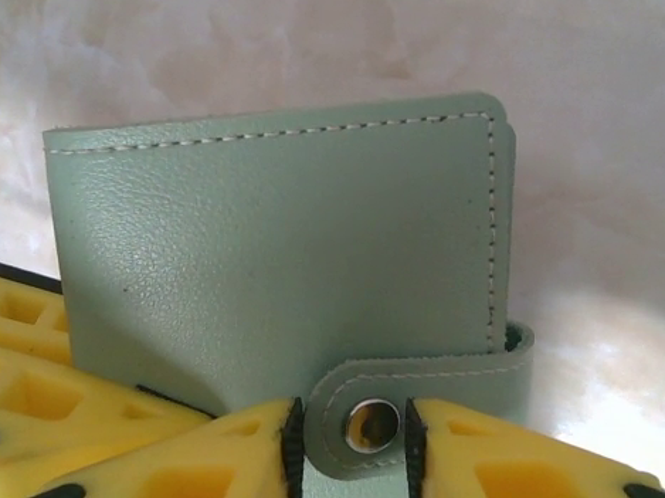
- Please report the up or down distance, in the wrist camera image, between the gripper's pointing line and the sage-green card holder seen at (314, 254).
(A) 28 mm up
(B) 28 mm down
- (A)
- How far must the jaws travel forward to reach the level of the sage-green card holder seen at (314, 254) (millimetres)?
- 9 mm
- Which way, and how far, should the hand shift sideways to be centered on the sage-green card holder seen at (314, 254) (millimetres)?
- 7 mm left
